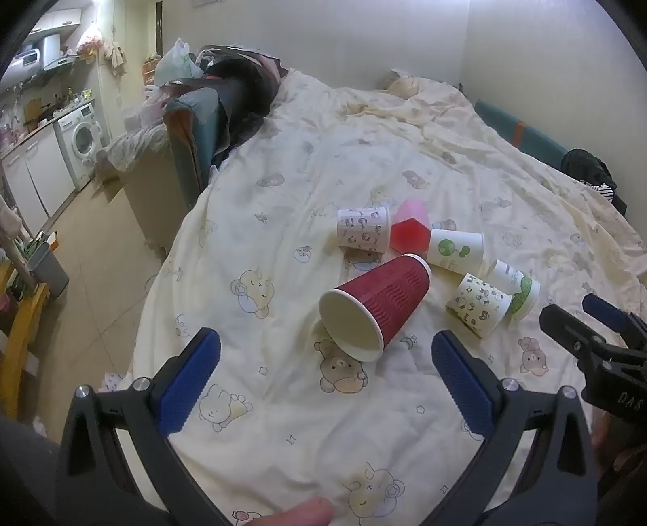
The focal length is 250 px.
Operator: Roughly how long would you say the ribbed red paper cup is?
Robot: 13.4cm
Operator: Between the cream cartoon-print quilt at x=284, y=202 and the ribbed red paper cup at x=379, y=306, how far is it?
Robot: 25.6cm
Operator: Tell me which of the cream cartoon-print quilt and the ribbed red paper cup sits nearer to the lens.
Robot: the ribbed red paper cup
